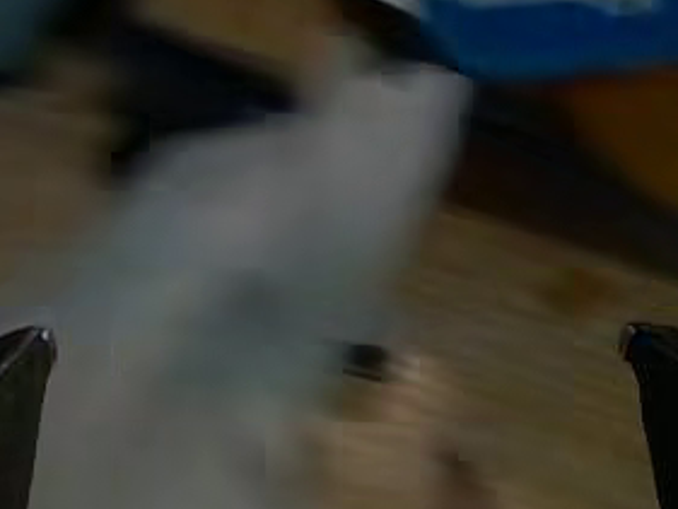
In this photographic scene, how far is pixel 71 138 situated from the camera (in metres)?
0.225

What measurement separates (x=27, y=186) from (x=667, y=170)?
13.9 centimetres

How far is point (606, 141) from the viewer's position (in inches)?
8.44

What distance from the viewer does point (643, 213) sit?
22.9cm

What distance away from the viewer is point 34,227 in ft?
0.669

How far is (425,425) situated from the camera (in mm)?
181

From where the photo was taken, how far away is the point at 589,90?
8.20 inches

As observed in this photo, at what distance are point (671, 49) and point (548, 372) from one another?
0.065 meters

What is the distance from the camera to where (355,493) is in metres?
0.168

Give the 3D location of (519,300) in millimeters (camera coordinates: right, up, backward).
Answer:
(37, -9, -207)

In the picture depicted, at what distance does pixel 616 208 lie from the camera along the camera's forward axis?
0.230 meters

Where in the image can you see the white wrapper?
[215,401]

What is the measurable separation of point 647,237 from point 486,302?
0.046 meters

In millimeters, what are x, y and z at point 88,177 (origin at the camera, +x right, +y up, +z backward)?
(-57, 18, -217)
